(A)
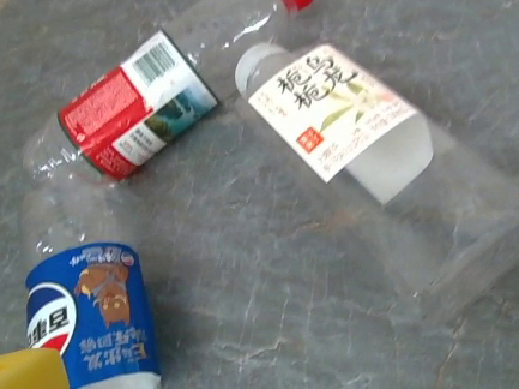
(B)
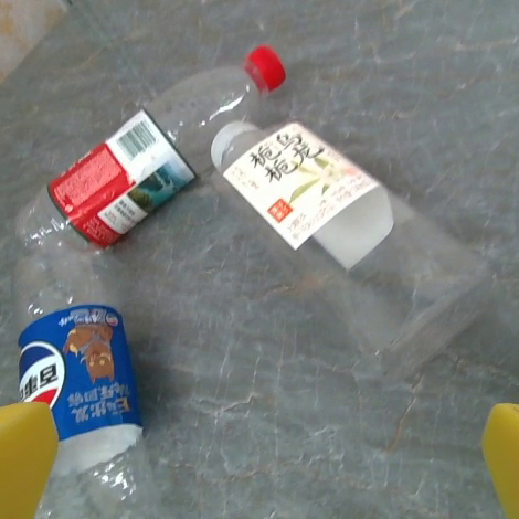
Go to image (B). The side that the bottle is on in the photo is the left.
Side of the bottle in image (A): left.
